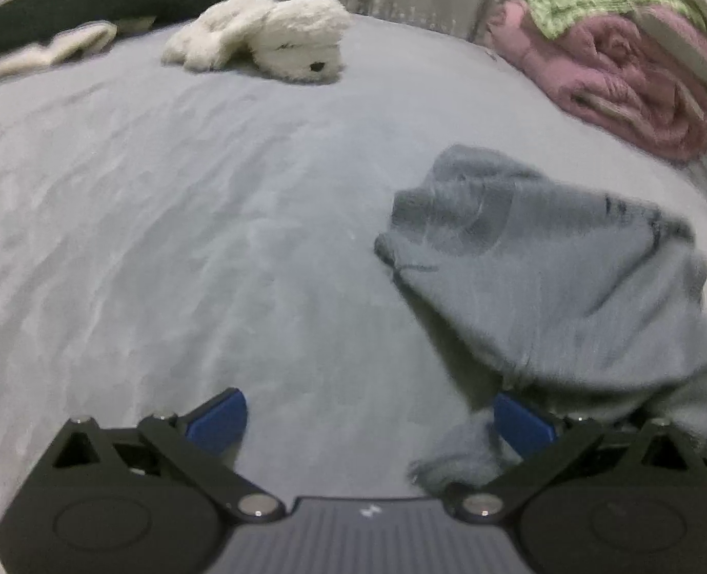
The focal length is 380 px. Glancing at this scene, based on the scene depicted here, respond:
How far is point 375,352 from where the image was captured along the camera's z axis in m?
0.175

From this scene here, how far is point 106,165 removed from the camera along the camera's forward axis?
0.233 meters

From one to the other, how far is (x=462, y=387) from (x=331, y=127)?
0.265 metres

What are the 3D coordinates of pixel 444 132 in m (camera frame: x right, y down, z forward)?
(0.098, -0.171, 0.389)

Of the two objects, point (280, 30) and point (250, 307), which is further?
point (280, 30)

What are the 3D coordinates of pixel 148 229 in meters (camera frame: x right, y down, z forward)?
(-0.118, -0.034, 0.197)

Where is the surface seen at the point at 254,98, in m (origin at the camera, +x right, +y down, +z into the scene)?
(-0.105, -0.197, 0.356)

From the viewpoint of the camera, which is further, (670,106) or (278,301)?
(670,106)

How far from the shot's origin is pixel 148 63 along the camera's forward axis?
415 millimetres

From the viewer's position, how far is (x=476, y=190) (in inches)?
9.68

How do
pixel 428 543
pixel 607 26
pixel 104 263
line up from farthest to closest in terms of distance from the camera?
pixel 607 26
pixel 104 263
pixel 428 543

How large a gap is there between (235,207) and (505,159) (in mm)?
221

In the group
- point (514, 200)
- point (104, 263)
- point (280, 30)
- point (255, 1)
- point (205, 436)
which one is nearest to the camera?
point (205, 436)

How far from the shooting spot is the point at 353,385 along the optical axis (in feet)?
0.528

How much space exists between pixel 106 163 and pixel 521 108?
0.629 m

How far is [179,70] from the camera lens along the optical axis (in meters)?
0.400

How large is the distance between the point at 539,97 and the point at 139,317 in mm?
896

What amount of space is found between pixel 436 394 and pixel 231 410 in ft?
0.297

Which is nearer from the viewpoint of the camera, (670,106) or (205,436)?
(205,436)

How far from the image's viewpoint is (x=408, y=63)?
0.613 meters

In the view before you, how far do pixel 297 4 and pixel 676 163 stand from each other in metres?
0.987

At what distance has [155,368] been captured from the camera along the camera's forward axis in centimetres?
14.4

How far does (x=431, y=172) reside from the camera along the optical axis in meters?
0.295
